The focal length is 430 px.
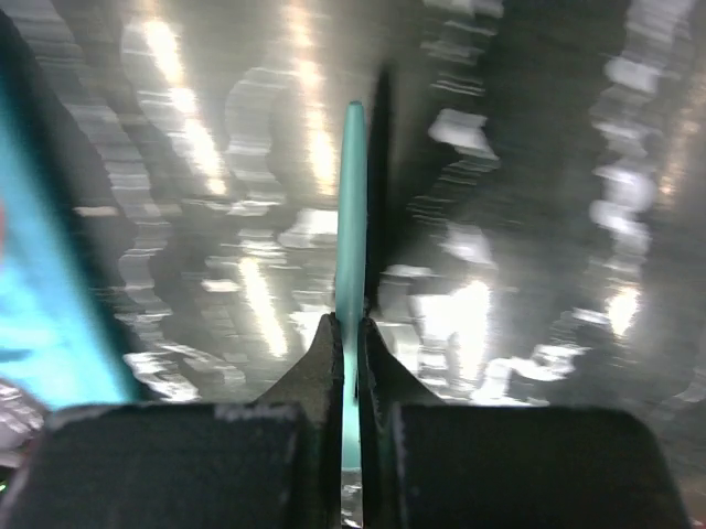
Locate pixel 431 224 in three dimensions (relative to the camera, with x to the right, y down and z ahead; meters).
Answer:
(0.021, -0.013, 0.123)

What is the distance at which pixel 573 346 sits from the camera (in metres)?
0.143

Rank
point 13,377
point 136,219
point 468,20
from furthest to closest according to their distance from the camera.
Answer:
point 13,377, point 136,219, point 468,20

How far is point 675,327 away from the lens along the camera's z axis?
0.128 meters

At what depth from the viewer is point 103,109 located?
0.399 feet

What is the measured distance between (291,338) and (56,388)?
19.9 cm

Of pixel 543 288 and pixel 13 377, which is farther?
pixel 13 377

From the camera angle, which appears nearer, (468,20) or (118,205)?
(468,20)

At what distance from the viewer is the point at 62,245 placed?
16.3 cm

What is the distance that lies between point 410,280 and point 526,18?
78 millimetres

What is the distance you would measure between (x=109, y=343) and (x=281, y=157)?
0.489 feet

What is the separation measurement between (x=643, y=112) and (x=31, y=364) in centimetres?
31.9

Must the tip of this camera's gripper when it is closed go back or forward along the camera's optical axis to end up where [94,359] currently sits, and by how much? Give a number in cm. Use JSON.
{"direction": "forward", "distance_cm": 7.1}

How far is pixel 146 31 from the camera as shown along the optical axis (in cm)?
10.3

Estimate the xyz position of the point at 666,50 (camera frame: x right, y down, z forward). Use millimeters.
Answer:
(60, -42, 83)

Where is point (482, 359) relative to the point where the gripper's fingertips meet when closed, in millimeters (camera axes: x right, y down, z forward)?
(48, 14, 9)

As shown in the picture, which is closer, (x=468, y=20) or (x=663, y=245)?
(x=468, y=20)

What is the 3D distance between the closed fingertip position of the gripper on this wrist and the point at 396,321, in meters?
0.017

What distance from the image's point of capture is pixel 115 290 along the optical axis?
0.182 m

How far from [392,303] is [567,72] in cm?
8.6

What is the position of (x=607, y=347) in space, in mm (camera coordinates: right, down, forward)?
(82, 26, 140)

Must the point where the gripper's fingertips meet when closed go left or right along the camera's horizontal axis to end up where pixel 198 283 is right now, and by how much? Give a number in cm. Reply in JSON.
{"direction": "left", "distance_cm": 6.0}

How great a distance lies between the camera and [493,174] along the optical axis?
108 mm

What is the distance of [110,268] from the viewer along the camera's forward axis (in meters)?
0.172

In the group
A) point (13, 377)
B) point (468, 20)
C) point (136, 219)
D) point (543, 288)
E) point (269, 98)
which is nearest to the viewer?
point (468, 20)

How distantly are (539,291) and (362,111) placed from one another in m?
0.076

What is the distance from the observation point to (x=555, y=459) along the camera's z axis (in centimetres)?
3.2
